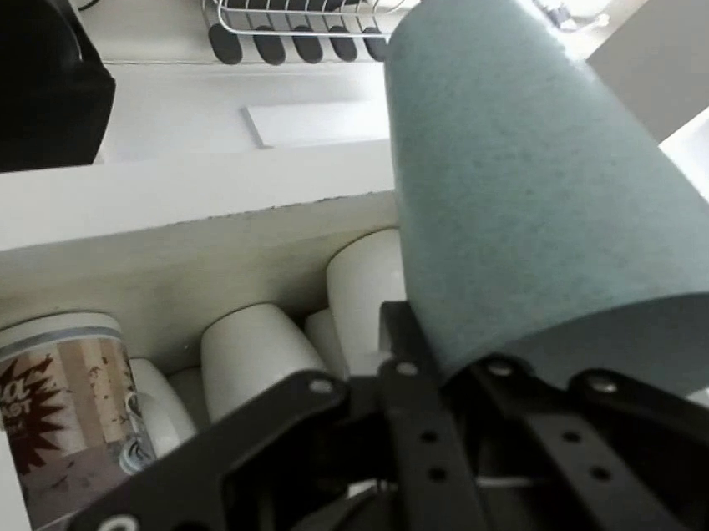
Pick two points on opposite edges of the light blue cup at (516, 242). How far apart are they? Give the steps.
True span ≈ 7.0 cm
Endpoints: (421, 325), (647, 131)
Apparent span = √((647 - 421)² + (325 - 131)²) = 298 px
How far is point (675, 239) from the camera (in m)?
0.119
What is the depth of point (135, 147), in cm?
70.2
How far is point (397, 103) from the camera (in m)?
0.186
